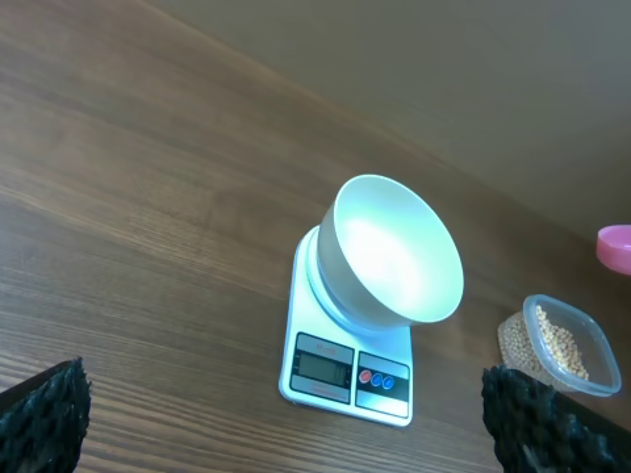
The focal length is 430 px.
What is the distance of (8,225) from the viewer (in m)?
0.338

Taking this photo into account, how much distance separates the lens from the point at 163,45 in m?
0.548

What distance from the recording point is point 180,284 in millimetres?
394

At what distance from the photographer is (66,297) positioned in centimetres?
33.5

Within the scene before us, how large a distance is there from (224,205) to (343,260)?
16.4 centimetres

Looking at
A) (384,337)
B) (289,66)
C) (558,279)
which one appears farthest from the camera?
(558,279)

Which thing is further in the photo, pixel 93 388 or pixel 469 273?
pixel 469 273

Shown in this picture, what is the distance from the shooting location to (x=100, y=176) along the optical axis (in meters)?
0.405

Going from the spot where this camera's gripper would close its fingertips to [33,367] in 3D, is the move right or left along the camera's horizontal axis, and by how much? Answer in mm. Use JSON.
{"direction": "left", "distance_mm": 201}

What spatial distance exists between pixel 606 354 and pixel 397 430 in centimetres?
36.0

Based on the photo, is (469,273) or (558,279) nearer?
(469,273)

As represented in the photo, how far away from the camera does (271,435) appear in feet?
1.212

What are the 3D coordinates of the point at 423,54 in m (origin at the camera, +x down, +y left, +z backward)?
(-0.268, -0.159, -0.632)

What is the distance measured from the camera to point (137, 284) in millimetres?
371

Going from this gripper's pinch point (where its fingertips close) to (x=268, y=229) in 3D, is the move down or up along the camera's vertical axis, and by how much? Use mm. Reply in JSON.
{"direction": "up", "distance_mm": 42}

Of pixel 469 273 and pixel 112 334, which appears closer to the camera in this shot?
pixel 112 334

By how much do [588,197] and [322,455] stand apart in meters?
0.759

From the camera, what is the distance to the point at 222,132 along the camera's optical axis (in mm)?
527

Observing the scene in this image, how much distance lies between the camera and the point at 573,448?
0.237 ft

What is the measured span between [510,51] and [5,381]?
2.320 ft

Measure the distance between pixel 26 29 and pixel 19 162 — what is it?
7.16 inches

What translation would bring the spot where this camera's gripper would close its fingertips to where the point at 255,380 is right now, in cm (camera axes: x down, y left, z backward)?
(9.7, 5.0, -29.1)

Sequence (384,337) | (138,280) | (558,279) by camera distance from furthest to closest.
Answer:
(558,279)
(384,337)
(138,280)

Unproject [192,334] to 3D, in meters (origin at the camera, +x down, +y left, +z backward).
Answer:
(0.087, 0.110, -0.376)

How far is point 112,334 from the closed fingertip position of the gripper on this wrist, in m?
0.297

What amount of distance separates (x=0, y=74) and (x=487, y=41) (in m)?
0.604

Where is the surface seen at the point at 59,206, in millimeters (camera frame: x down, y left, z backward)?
(-26, 228, -369)
